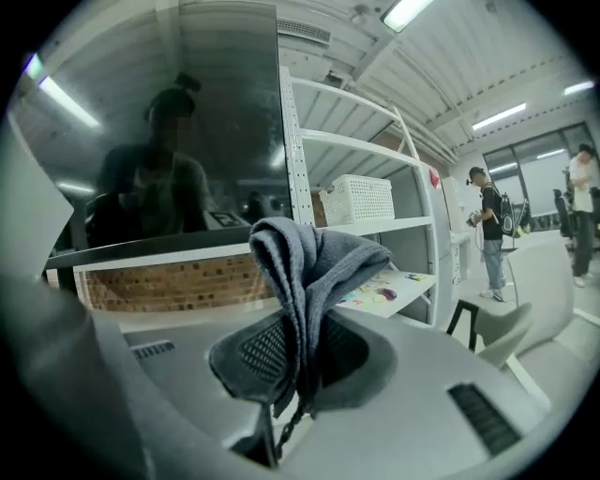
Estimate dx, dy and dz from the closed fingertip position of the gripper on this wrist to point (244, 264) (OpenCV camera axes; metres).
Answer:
(-0.434, 0.157, 0.864)

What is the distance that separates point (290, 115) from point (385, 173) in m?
0.892

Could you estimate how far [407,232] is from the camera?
3.654ft

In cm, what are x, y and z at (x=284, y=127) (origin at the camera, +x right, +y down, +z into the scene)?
(-8.1, -43.1, 48.2)

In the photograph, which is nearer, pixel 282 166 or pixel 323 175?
pixel 282 166

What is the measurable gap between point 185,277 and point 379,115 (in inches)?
73.16

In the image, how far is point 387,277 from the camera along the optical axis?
0.979 metres

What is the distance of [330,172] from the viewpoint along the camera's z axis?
94.5 cm

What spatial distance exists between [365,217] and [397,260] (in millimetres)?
961

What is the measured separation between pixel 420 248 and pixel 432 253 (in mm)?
121

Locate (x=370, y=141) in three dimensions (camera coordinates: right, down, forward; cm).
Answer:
(63.6, -91.7, 114.6)

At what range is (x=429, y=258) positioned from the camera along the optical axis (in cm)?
93.5

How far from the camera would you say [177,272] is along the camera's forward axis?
0.807 metres

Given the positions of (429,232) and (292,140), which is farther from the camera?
(429,232)

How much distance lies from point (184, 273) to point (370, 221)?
1234mm

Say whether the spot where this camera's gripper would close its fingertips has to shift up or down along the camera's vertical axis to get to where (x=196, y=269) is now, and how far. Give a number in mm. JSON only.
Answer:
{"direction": "down", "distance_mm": 188}

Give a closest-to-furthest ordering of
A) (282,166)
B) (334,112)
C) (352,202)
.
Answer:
(282,166) < (352,202) < (334,112)

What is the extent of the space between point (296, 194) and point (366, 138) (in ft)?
3.791

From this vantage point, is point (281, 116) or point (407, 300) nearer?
point (281, 116)

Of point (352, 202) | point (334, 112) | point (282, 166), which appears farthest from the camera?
point (334, 112)

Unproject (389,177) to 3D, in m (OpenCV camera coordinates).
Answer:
(0.729, -0.503, 1.066)

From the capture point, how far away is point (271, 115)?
1.532 ft

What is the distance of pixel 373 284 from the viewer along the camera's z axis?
90.3 cm

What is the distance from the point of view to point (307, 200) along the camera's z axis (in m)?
0.488

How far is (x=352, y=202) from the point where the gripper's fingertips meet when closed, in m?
0.540

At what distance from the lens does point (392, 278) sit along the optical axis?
941 mm

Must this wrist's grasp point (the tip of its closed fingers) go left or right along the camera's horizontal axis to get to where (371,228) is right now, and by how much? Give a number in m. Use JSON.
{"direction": "right", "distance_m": 0.297}
